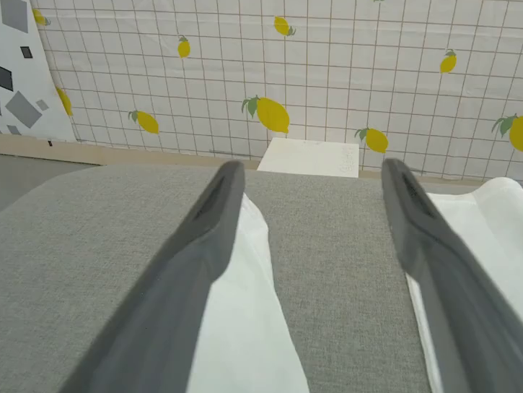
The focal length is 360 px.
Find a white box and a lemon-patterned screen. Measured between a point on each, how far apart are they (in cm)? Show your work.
White box: at (309, 157), depth ≈ 84.0 cm
Lemon-patterned screen: at (308, 42), depth ≈ 79.0 cm
Offset in the image plane ≈ 25.6 cm
Depth offset = 84.0 − 79.0 = 5.0 cm
Total distance = √(offset in the image plane² + depth offset²) = √(25.6² + 5.0²) = 26.1 cm
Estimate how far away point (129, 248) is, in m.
0.267
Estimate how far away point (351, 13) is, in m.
0.748
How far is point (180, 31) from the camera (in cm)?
82.0
